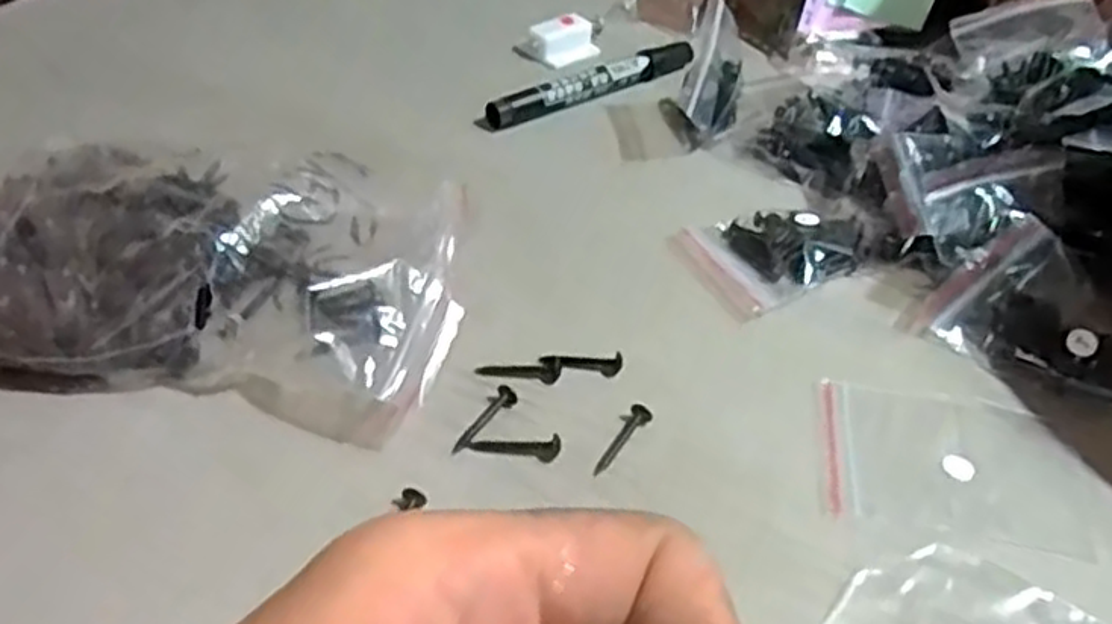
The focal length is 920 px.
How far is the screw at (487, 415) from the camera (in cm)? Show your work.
Edge pixels: (451, 452), (514, 390)
Actual span: about 3.0 cm
Span in the image = sqrt((514 - 451)^2 + (452 - 390)^2) = 88 px
Distance = focal length * actual span / span in the image = 920 * 3.0 / 88 = 31.4 cm
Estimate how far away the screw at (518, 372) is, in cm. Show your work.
Edge pixels: (475, 374), (562, 370)
Actual span: about 3.1 cm
Span in the image = sqrt((562 - 475)^2 + (374 - 370)^2) = 87 px
Distance = focal length * actual span / span in the image = 920 * 3.1 / 87 = 32.8 cm
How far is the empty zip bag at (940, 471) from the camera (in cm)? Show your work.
Edge pixels: (825, 461), (1090, 499)
Actual span: about 9.2 cm
Span in the image = sqrt((1090 - 825)^2 + (499 - 461)^2) = 268 px
Distance = focal length * actual span / span in the image = 920 * 9.2 / 268 = 31.6 cm
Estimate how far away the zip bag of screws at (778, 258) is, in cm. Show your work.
Edge pixels: (697, 275), (862, 235)
Actual span: about 7.2 cm
Span in the image = sqrt((862 - 697)^2 + (275 - 235)^2) = 170 px
Distance = focal length * actual span / span in the image = 920 * 7.2 / 170 = 39.0 cm
